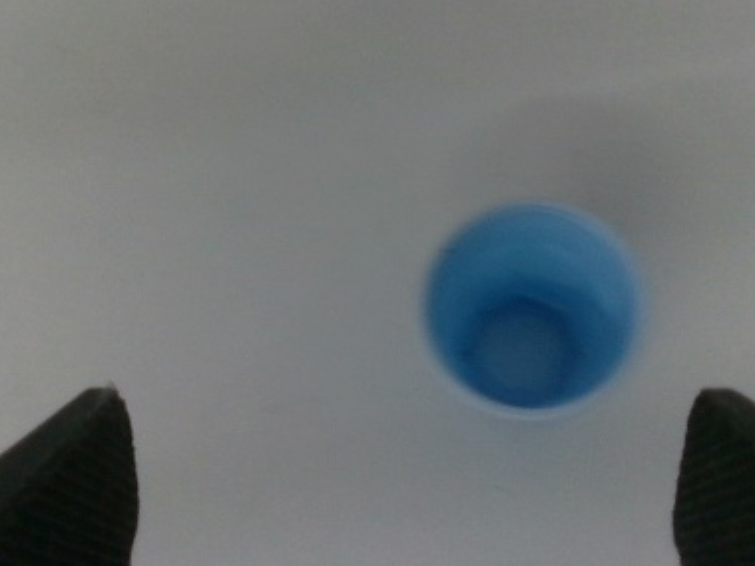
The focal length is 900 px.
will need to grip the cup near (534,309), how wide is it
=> It measures about 6.7cm.
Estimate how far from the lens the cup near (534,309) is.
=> The camera is 35.3cm from the cup near (534,309).
